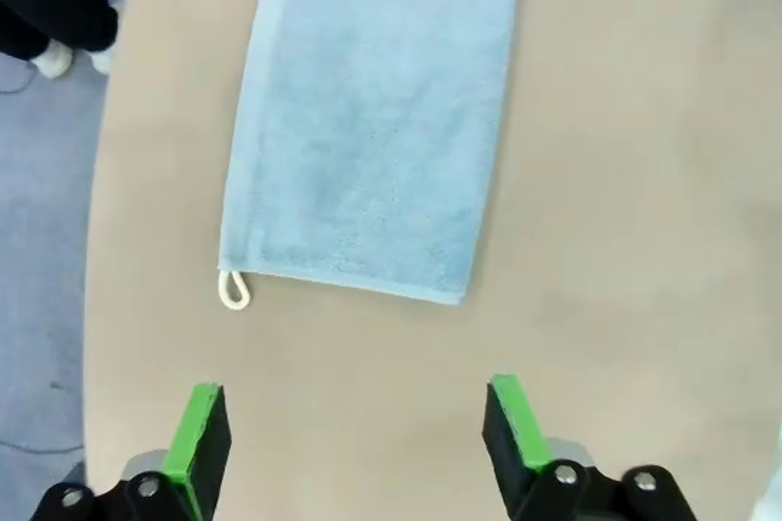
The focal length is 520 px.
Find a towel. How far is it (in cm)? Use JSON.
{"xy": [375, 75], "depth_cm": 33.7}
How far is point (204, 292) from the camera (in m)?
0.358
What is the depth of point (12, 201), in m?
1.314
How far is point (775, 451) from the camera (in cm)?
33.0
